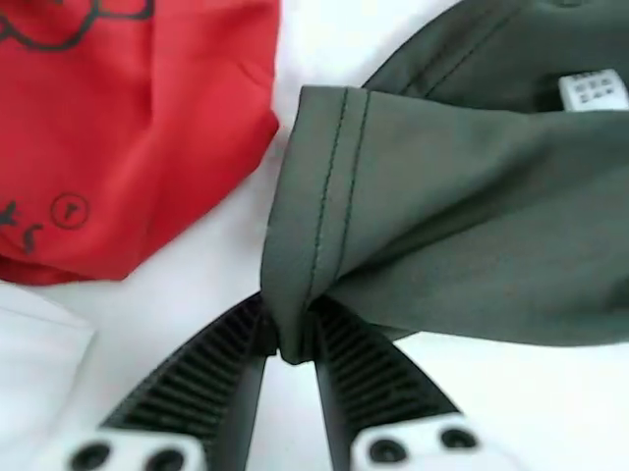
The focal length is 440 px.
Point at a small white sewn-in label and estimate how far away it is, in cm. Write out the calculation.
Pixel: (591, 90)
Edges: (593, 71), (594, 110)
Span in pixels = sqrt((594 - 593)**2 + (110 - 71)**2) = 39 px
Real span ~ 1.2 cm
Distance = focal length * real span / span in pixels = 440 * 1.2 / 39 = 13.5 cm
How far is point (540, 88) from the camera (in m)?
0.140
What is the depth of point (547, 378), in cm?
16.7
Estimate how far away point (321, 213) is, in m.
0.123
